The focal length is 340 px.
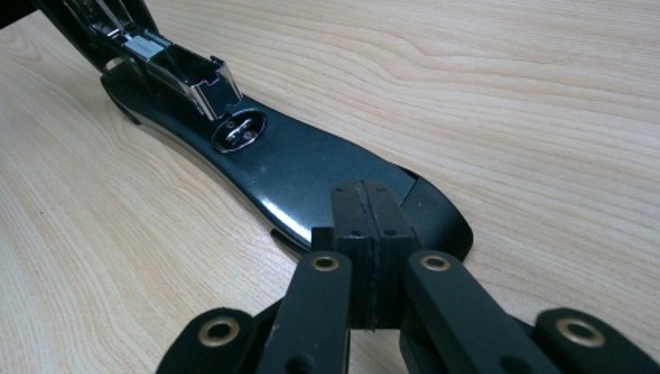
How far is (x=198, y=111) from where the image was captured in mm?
171

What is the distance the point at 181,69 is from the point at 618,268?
18.9 centimetres

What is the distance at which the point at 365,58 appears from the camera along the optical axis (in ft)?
0.662

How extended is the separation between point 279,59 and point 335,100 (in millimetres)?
62

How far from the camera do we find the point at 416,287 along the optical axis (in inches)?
2.56

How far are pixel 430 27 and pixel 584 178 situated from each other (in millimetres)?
130

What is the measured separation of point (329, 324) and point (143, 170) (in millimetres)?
163

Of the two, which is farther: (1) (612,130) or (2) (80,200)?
(2) (80,200)

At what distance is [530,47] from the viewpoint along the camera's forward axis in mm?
178

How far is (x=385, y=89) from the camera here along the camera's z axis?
7.10 inches

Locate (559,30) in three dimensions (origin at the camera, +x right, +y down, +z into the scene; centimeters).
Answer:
(12.4, -8.4, 18.1)

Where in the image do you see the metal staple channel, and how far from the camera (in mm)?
(179, 70), 160 mm

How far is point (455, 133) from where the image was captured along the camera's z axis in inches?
6.02

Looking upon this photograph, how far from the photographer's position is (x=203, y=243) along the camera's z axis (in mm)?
143

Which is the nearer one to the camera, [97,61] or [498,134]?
[498,134]

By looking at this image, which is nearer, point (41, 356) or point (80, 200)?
point (41, 356)

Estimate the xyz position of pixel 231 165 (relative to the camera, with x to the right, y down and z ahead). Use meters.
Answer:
(-0.043, -0.009, 0.149)

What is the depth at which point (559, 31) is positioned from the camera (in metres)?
0.181
